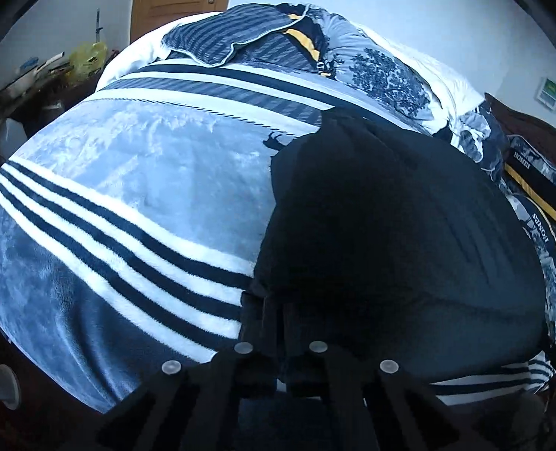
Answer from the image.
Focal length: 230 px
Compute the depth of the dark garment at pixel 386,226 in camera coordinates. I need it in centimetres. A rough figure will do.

about 13 cm

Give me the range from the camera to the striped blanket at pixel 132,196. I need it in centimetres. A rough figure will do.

about 20 cm

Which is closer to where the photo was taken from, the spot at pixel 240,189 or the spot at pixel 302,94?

the spot at pixel 240,189

